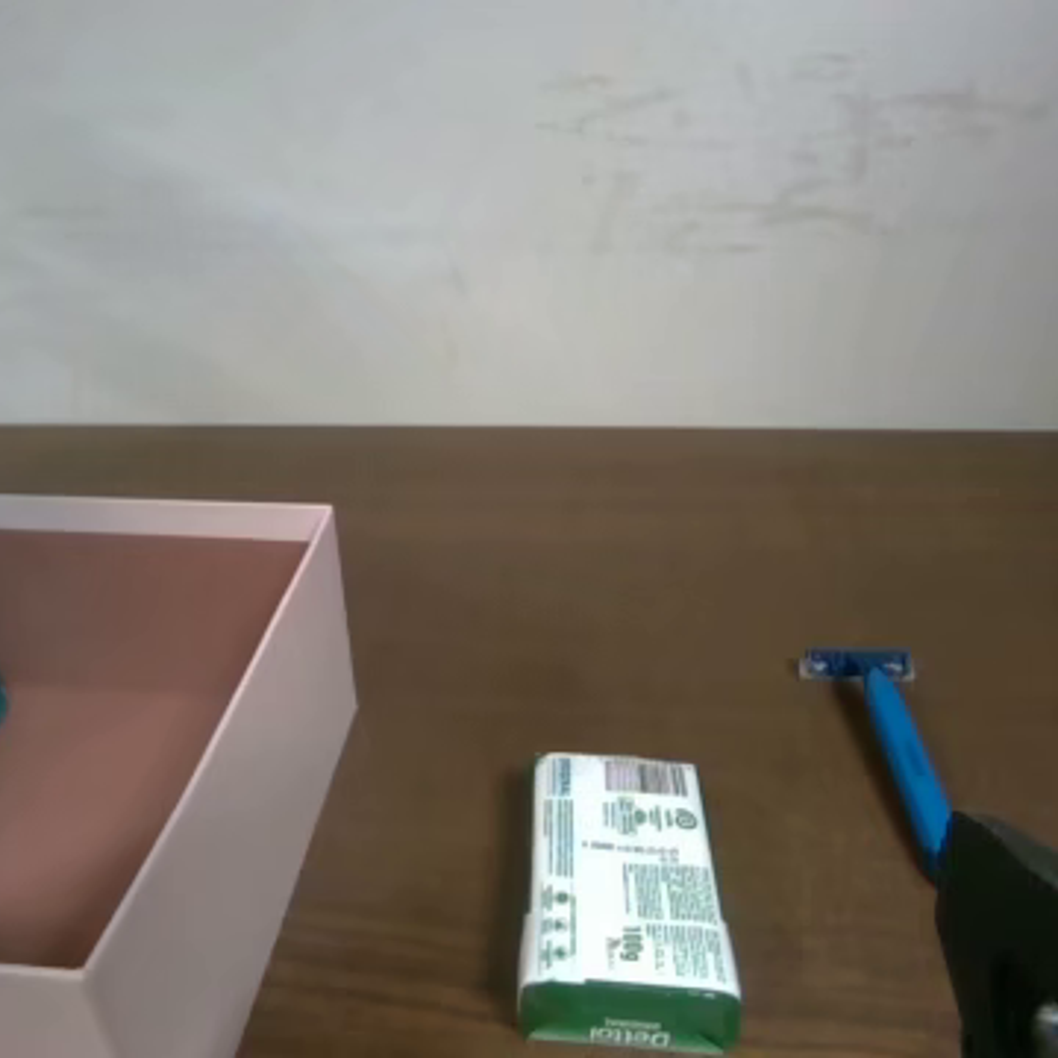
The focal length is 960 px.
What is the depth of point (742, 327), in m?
0.58
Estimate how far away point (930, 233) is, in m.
0.54
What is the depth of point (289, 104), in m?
0.55
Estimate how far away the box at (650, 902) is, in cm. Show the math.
Actual size ≈ 5.3 cm
Edges: (527, 893), (721, 908)
Size in pixels = √((721 - 527)² + (908 - 893)²) = 195 px
Distance = focal length × actual size / size in pixels = 960 × 5.3 / 195 = 26.1 cm
